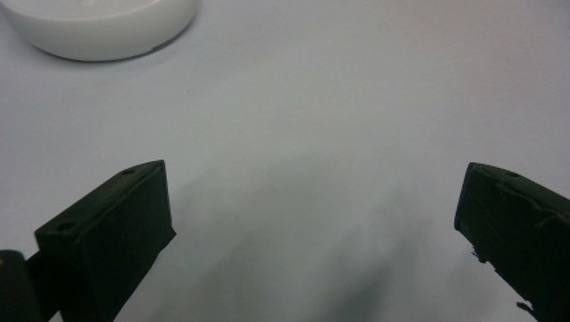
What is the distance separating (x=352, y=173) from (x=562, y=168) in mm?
113

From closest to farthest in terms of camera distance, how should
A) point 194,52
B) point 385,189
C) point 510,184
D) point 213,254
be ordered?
point 510,184
point 213,254
point 385,189
point 194,52

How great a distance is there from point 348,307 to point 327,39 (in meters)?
0.17

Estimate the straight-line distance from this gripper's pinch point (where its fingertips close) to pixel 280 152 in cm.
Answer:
4.1

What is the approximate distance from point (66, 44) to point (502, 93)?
263 millimetres

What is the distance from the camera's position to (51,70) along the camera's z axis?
6.99 inches

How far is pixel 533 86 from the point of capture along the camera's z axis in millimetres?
189

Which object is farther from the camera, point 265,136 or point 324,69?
point 324,69

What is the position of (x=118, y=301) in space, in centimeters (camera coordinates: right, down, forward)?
(-3.8, 3.2, 6.6)

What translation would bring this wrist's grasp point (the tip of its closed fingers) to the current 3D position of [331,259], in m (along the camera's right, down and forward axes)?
(0.010, 0.034, 0.008)

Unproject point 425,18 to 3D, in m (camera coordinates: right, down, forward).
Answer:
(0.111, -0.114, 0.230)

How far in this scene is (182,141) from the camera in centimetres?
15.2

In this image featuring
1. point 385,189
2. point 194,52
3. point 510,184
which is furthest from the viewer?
point 194,52

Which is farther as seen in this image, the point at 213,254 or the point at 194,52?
the point at 194,52

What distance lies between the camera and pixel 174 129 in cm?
15.6

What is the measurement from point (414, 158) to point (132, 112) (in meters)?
0.16

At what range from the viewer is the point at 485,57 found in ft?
0.67

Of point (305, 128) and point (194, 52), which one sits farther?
point (194, 52)

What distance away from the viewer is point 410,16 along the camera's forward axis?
0.23 metres

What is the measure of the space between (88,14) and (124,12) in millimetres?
19

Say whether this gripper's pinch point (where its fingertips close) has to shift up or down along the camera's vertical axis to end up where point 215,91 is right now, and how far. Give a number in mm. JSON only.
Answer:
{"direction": "up", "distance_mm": 49}

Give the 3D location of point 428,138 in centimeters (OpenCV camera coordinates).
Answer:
(7.9, -1.2, 16.1)

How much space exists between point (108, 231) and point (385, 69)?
0.18 m

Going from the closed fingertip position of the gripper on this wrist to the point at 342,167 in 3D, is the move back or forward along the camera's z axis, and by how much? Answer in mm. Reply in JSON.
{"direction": "forward", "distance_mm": 34}

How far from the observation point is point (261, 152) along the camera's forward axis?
0.15m

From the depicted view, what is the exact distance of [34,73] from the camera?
176 millimetres

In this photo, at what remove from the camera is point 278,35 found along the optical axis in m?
0.21
